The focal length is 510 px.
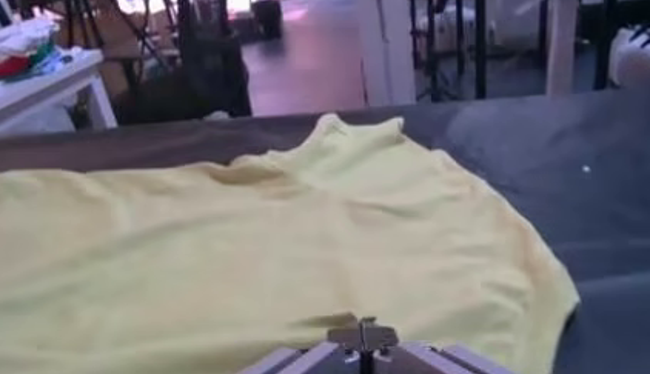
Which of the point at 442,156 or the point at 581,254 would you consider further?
the point at 442,156

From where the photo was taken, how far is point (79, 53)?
1.22 meters

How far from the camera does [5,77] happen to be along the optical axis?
1.05 meters

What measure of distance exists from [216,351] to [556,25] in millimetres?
1274

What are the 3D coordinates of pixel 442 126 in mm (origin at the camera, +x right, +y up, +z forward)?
(113, 57, 488)

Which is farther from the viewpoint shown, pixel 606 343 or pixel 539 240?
pixel 539 240

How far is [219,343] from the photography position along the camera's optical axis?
27.1 centimetres

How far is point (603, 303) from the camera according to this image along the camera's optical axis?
0.27 meters

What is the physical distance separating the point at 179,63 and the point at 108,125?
658 mm

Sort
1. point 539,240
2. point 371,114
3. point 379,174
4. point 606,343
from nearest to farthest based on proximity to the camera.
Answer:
point 606,343 → point 539,240 → point 379,174 → point 371,114

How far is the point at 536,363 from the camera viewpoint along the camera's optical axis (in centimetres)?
23.6

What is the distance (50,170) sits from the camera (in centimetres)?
52.1

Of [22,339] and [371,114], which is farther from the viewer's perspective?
[371,114]

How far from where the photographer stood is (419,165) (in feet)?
1.37

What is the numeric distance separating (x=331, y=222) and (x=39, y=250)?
222mm

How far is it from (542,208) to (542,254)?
58 millimetres

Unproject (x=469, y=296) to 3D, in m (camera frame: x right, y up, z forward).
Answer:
(0.082, -0.062, 0.282)

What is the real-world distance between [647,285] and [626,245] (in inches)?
1.44

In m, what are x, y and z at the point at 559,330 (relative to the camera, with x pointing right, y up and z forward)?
(0.120, -0.073, 0.251)

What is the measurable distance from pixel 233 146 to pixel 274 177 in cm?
9.7

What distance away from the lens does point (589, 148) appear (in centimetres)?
41.4

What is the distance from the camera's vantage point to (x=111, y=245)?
1.211 feet

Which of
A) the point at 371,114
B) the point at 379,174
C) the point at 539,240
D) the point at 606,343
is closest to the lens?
the point at 606,343
